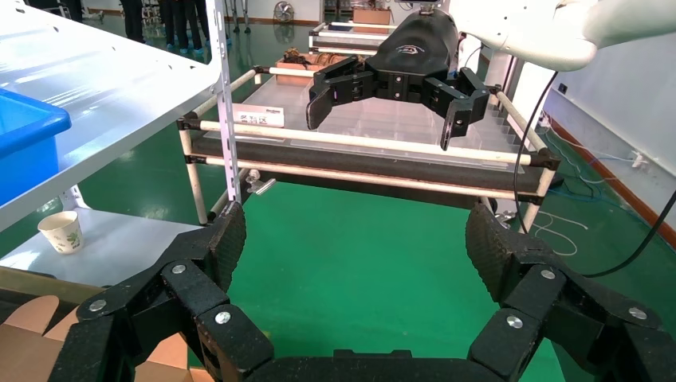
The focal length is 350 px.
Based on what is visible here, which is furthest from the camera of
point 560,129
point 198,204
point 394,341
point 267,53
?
point 267,53

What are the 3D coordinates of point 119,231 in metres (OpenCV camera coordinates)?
(-0.555, 0.092, 0.874)

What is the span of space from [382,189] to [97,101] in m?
0.765

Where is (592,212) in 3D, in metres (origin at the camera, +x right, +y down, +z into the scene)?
(1.690, 0.118, 2.288)

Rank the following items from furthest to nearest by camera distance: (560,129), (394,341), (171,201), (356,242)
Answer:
(560,129) → (171,201) → (356,242) → (394,341)

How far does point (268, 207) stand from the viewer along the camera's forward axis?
30.45 inches

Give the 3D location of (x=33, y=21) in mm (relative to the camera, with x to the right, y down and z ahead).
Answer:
(-580, -332, 657)

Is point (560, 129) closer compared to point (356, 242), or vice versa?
point (356, 242)

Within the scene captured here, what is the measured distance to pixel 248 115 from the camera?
1118mm

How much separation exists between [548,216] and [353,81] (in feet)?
7.721

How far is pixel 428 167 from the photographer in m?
1.021

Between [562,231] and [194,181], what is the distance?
210.0cm

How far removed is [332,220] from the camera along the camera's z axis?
0.746m

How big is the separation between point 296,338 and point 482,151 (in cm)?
70.5

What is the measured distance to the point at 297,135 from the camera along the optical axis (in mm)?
1032

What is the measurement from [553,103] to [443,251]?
354.1 cm

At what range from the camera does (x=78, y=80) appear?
53.6cm

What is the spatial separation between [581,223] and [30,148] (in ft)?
8.599

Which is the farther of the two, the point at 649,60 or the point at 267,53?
the point at 267,53

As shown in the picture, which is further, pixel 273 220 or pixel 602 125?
pixel 602 125

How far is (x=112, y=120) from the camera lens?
467mm

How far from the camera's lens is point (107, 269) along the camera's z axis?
30.27 inches

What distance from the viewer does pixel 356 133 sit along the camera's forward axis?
3.712 feet
